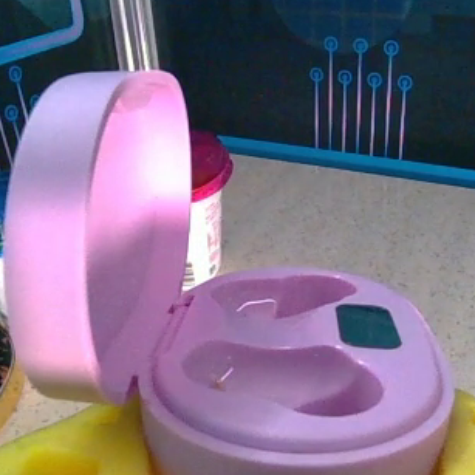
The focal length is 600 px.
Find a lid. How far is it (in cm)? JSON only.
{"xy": [73, 297], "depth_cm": 6.4}
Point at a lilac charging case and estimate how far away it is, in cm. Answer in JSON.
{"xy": [293, 387], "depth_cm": 7.7}
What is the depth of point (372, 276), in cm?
51.1
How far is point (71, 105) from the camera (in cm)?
7.0
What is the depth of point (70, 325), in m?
0.065
